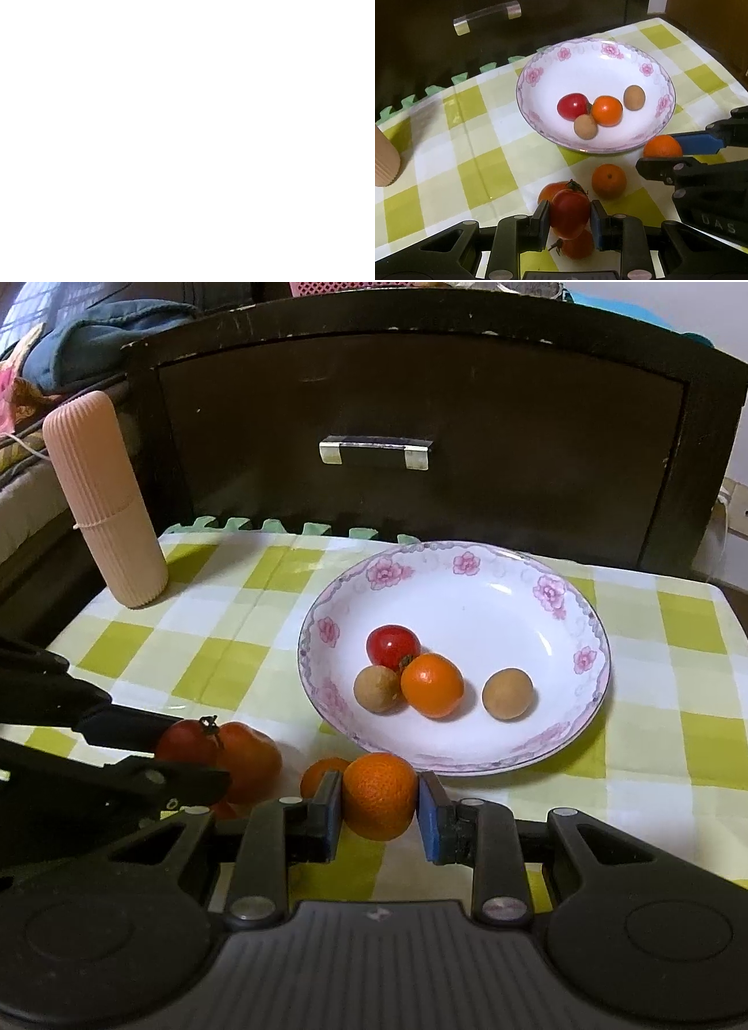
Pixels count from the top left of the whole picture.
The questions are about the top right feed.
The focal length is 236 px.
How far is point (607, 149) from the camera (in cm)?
21.7
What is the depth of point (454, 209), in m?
0.215
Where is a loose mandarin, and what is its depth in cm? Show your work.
Pixel: (608, 181)
Edge pixels: (591, 180), (627, 183)
Size in the image = √((627 - 591)² + (183 - 180)²) = 36 px
True size ≈ 3.3 cm
Distance = focal length · true size / size in the image = 236 · 3.3 / 36 = 21.6 cm
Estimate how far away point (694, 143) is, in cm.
16.5
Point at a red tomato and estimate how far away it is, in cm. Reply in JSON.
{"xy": [570, 214], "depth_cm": 13.8}
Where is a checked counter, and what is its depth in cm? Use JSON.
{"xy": [452, 140], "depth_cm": 25.9}
